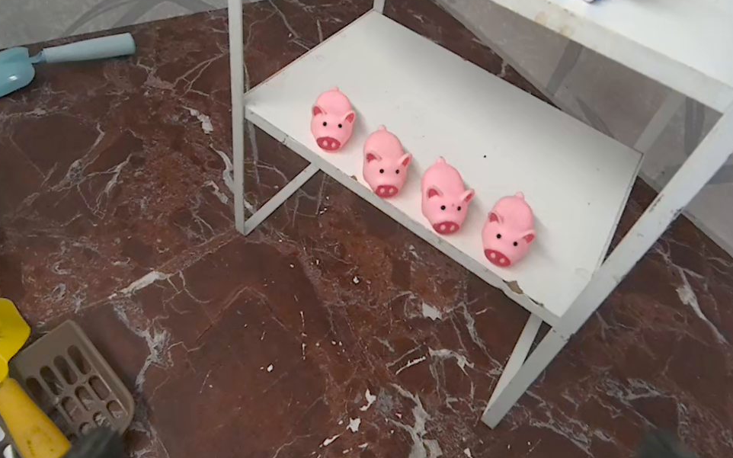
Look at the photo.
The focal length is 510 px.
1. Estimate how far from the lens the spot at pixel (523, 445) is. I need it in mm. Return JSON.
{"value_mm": 455}
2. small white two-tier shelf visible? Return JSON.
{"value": true}
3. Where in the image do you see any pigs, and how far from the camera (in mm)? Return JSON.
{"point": [446, 208], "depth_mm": 341}
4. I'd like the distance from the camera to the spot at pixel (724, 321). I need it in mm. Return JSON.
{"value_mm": 559}
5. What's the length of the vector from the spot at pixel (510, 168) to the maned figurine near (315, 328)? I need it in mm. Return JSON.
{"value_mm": null}
